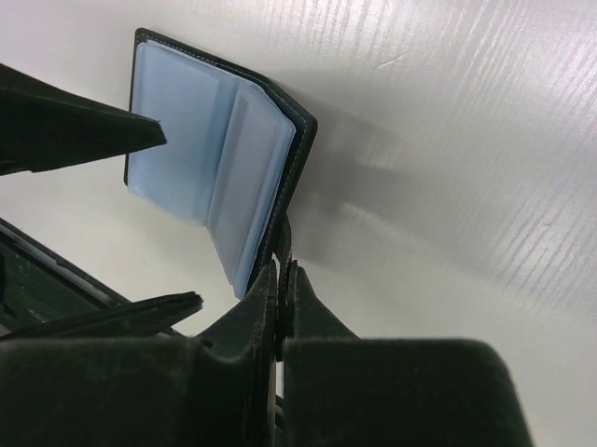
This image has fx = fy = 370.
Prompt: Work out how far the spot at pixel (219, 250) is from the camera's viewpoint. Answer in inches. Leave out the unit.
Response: 8.1

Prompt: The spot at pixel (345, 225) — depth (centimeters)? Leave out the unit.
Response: 20.2

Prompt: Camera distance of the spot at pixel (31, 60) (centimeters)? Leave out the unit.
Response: 26.3

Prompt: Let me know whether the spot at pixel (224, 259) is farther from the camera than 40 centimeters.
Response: no

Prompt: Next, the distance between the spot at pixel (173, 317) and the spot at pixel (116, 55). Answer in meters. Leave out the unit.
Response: 0.183

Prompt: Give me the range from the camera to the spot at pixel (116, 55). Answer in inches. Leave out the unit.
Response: 9.0

